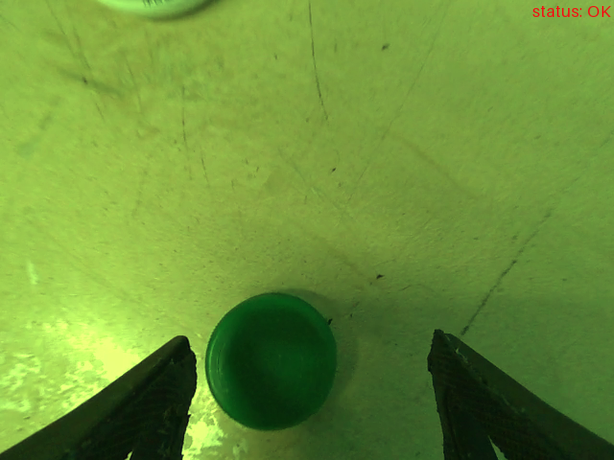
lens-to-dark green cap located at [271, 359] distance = 11.1 centimeters
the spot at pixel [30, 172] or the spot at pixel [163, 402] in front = the spot at pixel [163, 402]
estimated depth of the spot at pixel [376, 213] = 12.5 centimeters
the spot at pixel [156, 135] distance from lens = 13.2 centimeters
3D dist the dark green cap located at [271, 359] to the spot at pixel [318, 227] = 4.4 centimeters
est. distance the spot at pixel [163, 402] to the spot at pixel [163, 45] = 12.0 centimeters
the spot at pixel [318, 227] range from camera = 12.5 centimeters
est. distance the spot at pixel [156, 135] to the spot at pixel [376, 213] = 8.1 centimeters
